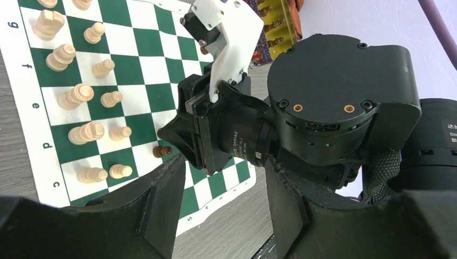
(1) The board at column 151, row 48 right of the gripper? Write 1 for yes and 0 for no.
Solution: 0
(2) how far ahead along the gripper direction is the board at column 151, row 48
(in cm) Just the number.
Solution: 20.5
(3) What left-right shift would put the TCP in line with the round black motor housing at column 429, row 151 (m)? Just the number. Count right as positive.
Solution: 0.130
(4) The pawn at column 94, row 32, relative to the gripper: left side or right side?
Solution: left
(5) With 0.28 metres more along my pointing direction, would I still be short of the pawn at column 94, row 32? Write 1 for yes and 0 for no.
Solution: 0
